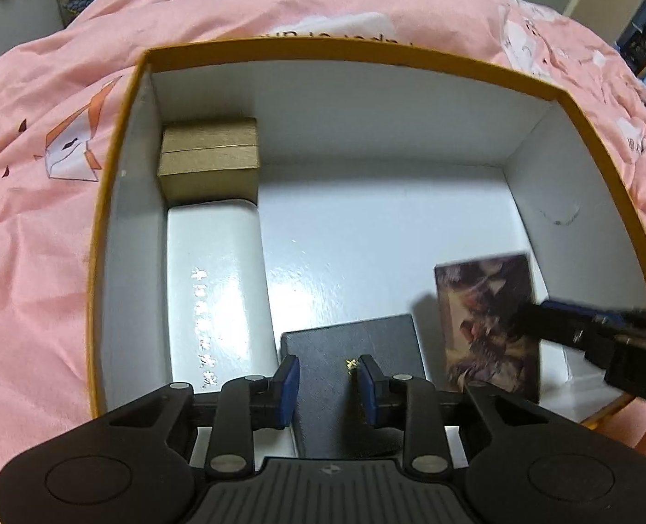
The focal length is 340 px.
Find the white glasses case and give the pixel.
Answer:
(214, 287)

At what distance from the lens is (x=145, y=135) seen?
152mm

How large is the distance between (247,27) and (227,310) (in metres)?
0.30

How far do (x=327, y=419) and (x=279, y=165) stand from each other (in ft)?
0.59

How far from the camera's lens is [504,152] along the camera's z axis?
0.903 feet

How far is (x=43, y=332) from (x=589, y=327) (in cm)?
29.4

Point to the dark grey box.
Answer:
[356, 352]

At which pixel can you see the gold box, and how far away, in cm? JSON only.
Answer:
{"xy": [210, 159], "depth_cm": 18.2}

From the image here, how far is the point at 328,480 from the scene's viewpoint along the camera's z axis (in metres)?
0.05

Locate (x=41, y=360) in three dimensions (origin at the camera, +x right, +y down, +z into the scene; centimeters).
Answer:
(-15.9, 5.2, 13.8)

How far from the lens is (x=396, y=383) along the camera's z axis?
4.22 inches

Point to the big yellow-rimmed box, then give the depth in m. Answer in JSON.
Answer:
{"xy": [123, 127], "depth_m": 0.121}

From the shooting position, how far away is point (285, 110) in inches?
8.00

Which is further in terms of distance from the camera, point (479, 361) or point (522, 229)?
point (522, 229)

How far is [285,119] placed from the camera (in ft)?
0.69

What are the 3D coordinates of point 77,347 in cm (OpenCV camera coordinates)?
(-14.6, 4.8, 16.1)

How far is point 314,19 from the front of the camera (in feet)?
1.00

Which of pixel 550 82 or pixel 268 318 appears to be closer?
pixel 268 318

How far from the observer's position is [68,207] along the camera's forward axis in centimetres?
19.3

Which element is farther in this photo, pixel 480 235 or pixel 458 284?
pixel 480 235

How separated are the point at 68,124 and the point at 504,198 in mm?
406
